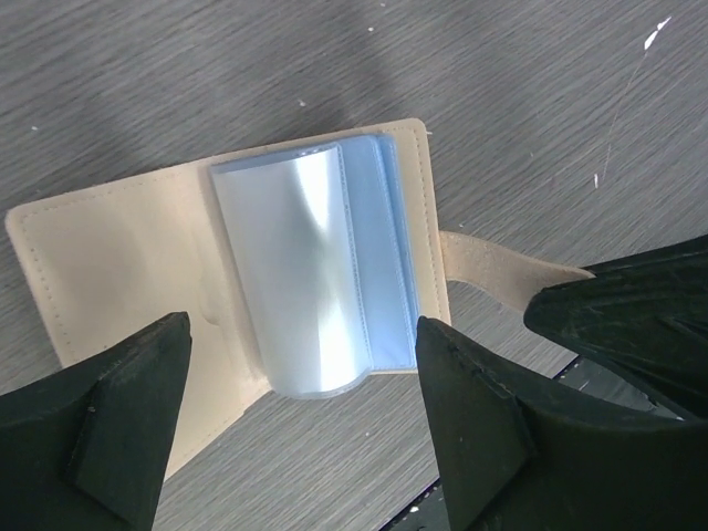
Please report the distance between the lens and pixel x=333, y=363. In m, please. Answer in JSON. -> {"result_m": 0.186}
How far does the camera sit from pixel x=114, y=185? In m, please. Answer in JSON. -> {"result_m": 0.153}
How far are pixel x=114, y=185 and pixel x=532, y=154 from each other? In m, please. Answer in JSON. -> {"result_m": 0.208}
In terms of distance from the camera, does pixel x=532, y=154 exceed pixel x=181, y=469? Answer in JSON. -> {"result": true}
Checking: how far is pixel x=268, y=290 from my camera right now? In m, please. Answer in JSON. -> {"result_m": 0.179}
